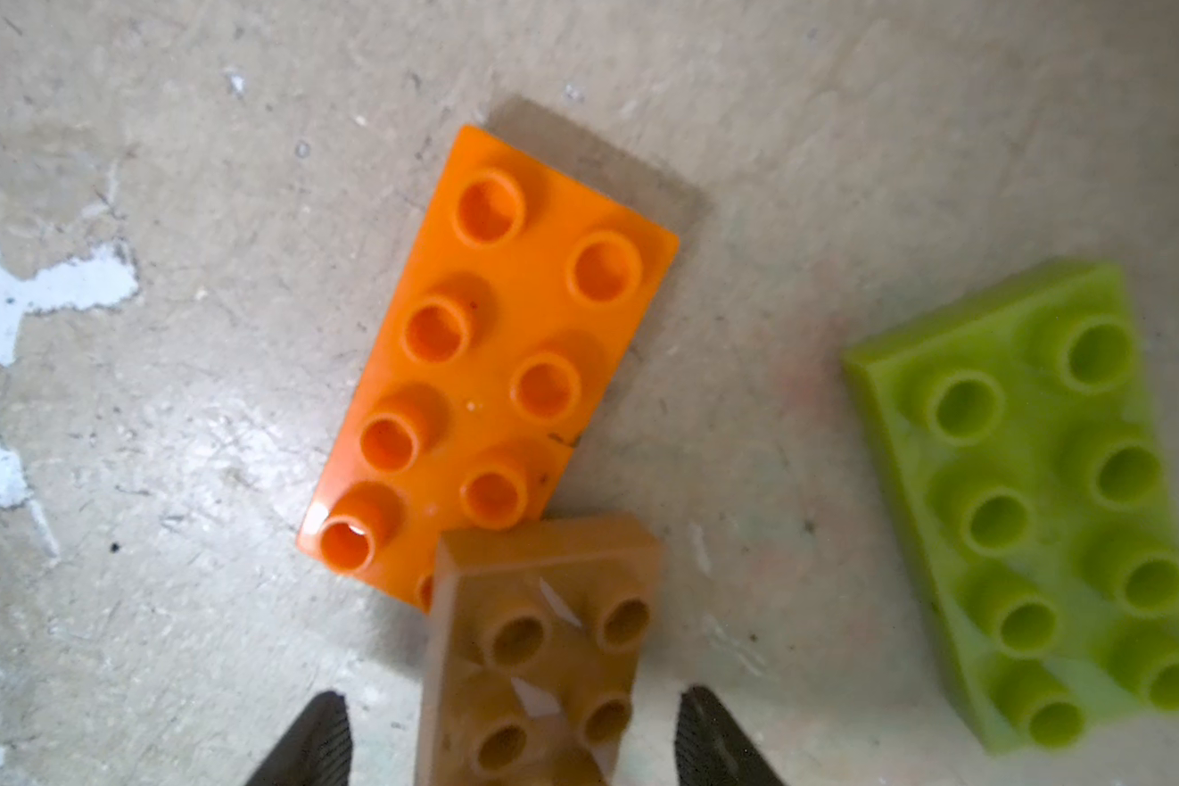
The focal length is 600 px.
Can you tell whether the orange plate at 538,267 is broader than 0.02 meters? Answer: yes
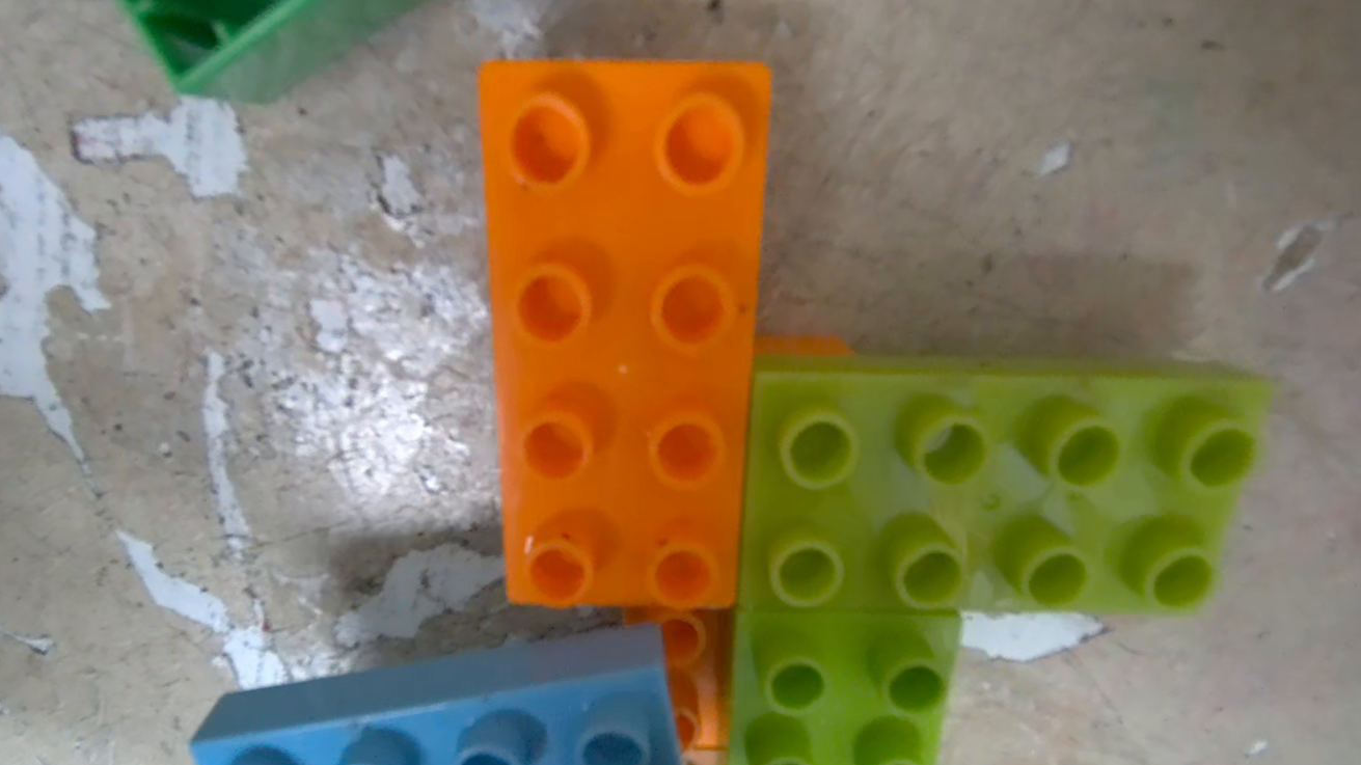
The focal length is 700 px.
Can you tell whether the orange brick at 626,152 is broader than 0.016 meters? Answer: yes
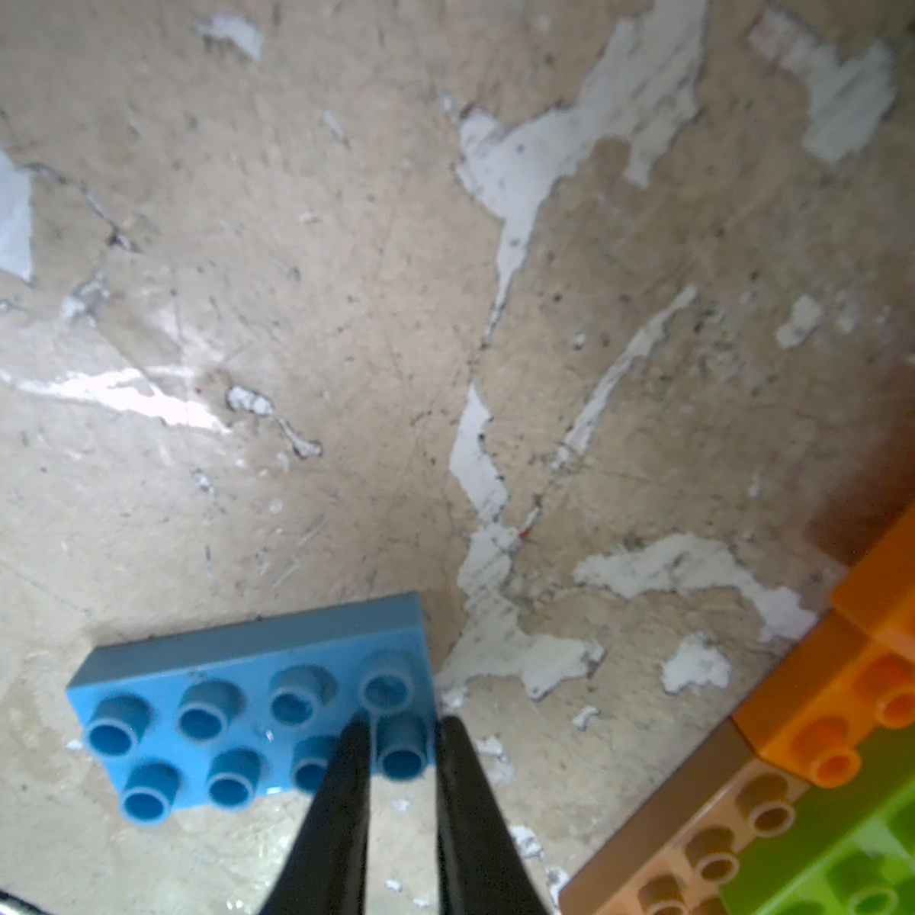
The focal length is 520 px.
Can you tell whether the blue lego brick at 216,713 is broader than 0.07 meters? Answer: no
